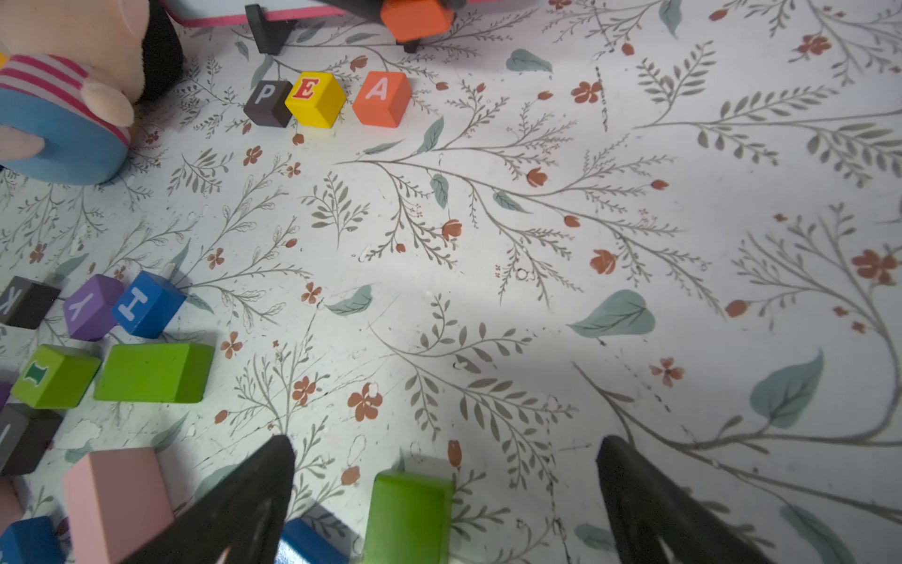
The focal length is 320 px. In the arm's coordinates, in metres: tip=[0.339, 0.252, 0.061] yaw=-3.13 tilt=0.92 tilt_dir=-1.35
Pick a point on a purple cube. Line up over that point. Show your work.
Purple cube: pixel (89, 304)
Where the gripper would land: (476, 451)
Gap right in the picture: about -0.248 m
Gap up in the picture: about 0.075 m
Picture right, in the arm's axes = (cos(yaw), sin(yaw)) = (cos(-3.13), sin(-3.13)) = (-1.000, -0.012)
Picture up, in the arm's axes = (-sin(yaw), cos(yaw)) = (0.012, -1.000)
Move = gap right * picture right + gap up * picture up = -0.248 * (-1.000, -0.012) + 0.075 * (0.012, -1.000) = (0.249, -0.072) m
New position = tip + move = (0.339, 0.252) + (0.249, -0.072) = (0.588, 0.180) m
Length of the move = sqrt(0.249^2 + (-0.072)^2) = 0.259 m
Lined up to begin with (within 0.02 m)? 0.259 >= 0.02, so no
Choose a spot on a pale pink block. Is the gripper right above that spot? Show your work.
Pale pink block: pixel (117, 502)
Where the gripper would land: (476, 451)
Gap right in the picture: about -0.161 m
Gap up in the picture: about -0.021 m
Picture right, in the arm's axes = (cos(yaw), sin(yaw)) = (cos(-3.13), sin(-3.13)) = (-1.000, -0.012)
Picture up, in the arm's axes = (-sin(yaw), cos(yaw)) = (0.012, -1.000)
Move = gap right * picture right + gap up * picture up = -0.161 * (-1.000, -0.012) + (-0.021) * (0.012, -1.000) = (0.161, 0.023) m
New position = tip + move = (0.339, 0.252) + (0.161, 0.023) = (0.500, 0.275) m
Length of the move = sqrt(0.161^2 + 0.023^2) = 0.163 m
Lined up (within 0.02 m)? 0.163 >= 0.02, so no
